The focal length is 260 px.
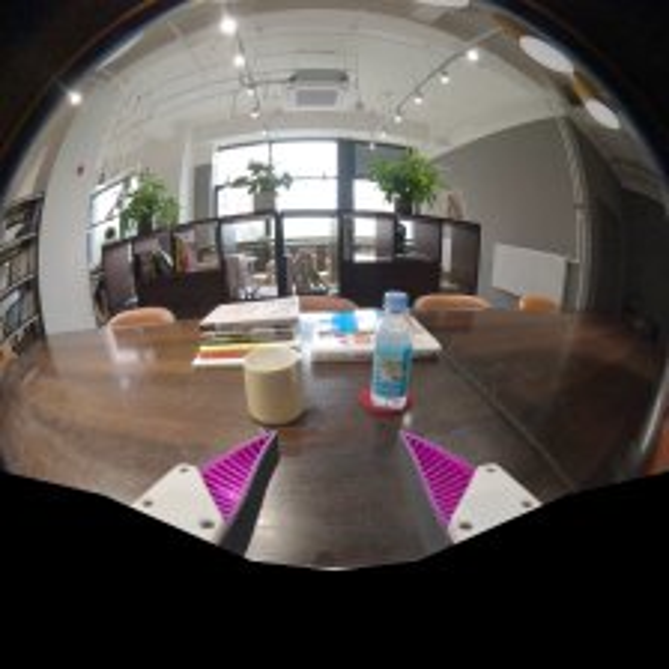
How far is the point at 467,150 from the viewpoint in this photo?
356.4 centimetres

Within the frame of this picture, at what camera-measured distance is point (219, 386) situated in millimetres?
449

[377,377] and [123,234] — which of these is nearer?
[377,377]

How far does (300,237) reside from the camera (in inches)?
216.10

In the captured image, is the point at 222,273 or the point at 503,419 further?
the point at 222,273

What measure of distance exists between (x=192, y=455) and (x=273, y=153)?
6.476 m

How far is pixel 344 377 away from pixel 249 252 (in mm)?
5705

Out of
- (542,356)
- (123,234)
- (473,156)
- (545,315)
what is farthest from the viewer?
(473,156)

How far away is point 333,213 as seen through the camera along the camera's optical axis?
153.4 cm

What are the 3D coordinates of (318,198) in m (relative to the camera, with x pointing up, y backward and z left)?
(3.098, -5.430, 0.399)

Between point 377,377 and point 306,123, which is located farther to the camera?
point 306,123

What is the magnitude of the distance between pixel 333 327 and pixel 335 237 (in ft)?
3.709

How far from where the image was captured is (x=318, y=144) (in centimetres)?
495.3

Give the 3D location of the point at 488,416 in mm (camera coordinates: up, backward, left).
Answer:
(-132, -348, -243)

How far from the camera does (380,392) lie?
0.376 meters

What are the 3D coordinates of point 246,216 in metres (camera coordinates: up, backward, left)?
(0.729, -1.445, 0.554)

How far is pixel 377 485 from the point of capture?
0.254 m

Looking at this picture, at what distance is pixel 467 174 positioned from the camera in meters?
3.797

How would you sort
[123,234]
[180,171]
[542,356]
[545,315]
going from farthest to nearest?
[180,171] > [123,234] > [545,315] > [542,356]

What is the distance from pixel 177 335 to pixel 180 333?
0.083ft

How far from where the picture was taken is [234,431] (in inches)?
13.29

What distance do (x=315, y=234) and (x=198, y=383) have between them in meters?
5.549

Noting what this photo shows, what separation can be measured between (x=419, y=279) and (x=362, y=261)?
1.440 ft
